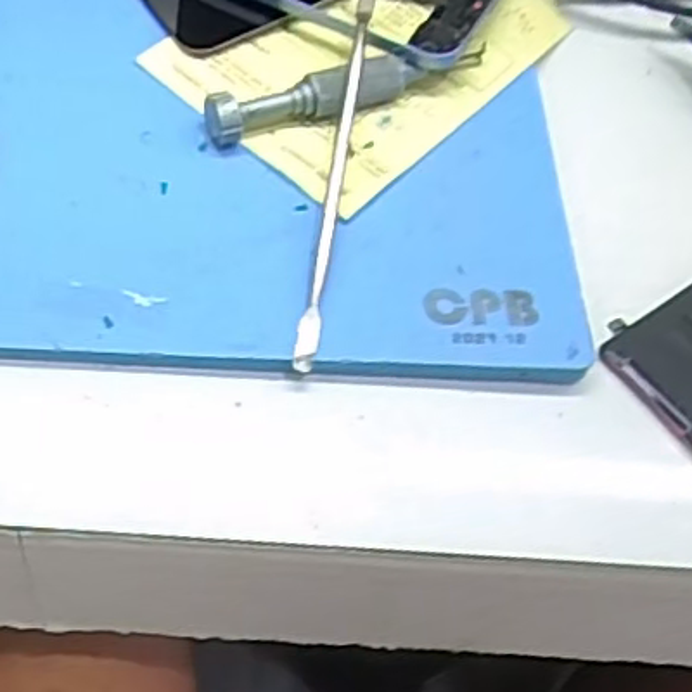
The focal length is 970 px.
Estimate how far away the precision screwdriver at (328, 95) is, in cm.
35.5
